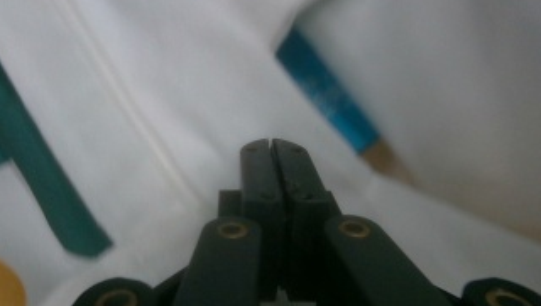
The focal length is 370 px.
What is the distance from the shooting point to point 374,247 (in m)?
0.070

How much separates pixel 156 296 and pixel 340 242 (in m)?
0.034

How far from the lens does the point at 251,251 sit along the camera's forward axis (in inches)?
2.65

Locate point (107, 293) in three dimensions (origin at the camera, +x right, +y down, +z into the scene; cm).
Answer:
(-2.7, 2.3, 5.9)

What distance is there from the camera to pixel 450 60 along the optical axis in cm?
16.9

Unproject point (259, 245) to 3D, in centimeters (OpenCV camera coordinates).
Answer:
(-0.2, 1.7, 6.9)

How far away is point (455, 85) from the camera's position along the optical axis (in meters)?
0.171

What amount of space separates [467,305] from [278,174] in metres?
0.049

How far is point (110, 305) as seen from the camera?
0.058m

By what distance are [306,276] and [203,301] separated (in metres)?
0.034

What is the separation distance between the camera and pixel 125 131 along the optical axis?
170 millimetres

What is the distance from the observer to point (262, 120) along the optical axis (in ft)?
0.552

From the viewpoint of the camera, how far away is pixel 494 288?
6.5cm

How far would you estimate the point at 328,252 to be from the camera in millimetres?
71

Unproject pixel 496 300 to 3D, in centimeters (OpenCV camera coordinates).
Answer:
(3.6, 2.4, 6.3)
